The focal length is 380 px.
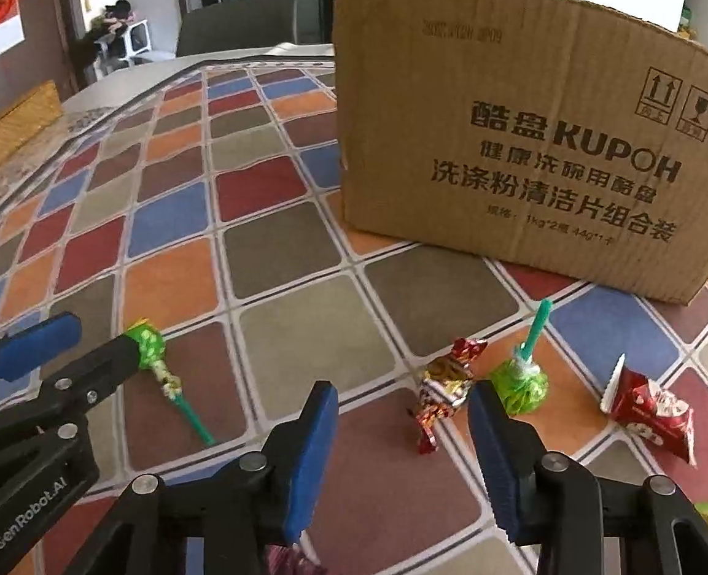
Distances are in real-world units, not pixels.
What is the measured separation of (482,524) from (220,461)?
0.11m

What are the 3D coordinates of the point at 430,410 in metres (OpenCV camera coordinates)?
(0.029, 0.049, 0.142)

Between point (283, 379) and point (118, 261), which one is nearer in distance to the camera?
point (283, 379)

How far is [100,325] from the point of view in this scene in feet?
0.65

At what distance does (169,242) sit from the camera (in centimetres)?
24.4

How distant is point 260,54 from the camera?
606 millimetres

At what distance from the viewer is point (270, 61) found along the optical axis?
558mm

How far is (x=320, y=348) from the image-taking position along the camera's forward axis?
18.1cm

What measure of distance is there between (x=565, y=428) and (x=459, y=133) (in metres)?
0.14

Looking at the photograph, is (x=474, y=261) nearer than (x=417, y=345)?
No

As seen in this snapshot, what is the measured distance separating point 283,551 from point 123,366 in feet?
0.32

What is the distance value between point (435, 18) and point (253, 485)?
0.17 m

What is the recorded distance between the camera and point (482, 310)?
188 millimetres

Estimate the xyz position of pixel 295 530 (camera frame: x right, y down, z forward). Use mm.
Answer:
(-13, 46, 62)

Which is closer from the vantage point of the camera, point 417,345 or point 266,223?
point 417,345

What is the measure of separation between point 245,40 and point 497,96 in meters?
0.86

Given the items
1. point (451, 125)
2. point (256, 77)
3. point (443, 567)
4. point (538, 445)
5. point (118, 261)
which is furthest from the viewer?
point (256, 77)

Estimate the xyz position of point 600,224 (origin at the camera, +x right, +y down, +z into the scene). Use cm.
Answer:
(12.2, -3.2, 15.9)

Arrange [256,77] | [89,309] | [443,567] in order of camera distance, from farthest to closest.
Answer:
[256,77], [89,309], [443,567]

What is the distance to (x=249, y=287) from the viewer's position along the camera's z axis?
0.21 m

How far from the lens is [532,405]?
137 millimetres

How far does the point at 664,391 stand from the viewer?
0.12 metres

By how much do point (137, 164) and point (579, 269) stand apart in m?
0.40
